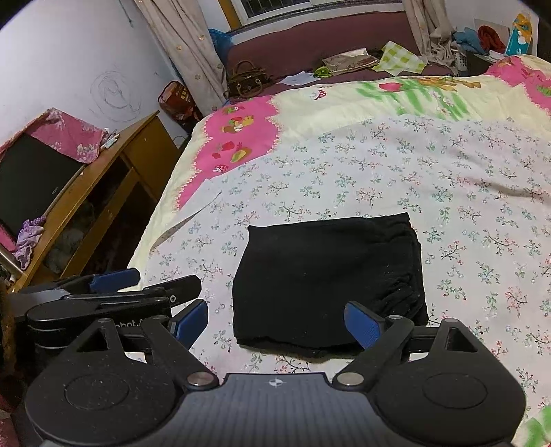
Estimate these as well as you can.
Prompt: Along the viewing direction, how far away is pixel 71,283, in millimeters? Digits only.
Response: 157

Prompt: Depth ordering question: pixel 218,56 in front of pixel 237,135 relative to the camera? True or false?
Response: false

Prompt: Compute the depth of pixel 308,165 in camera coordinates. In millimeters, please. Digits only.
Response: 606

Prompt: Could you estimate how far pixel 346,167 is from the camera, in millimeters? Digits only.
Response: 560

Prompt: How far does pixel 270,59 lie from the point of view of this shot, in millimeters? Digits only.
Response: 1614

